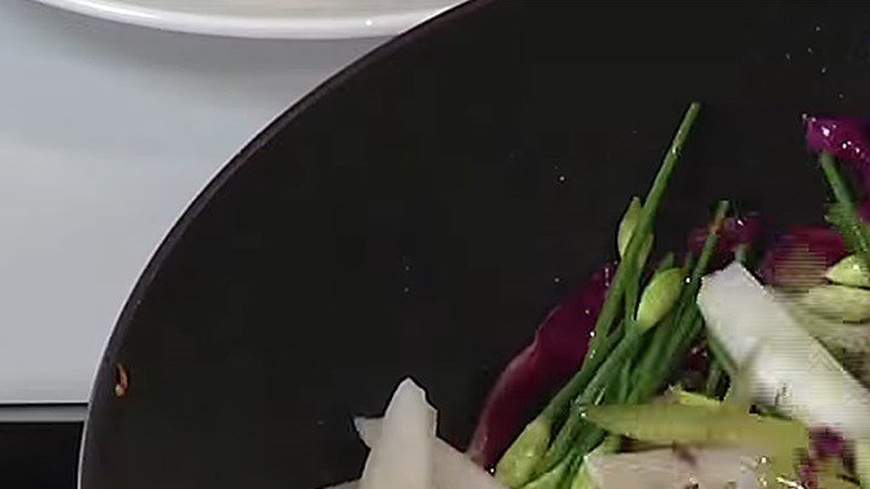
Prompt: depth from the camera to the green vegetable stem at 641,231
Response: 24.3 in.

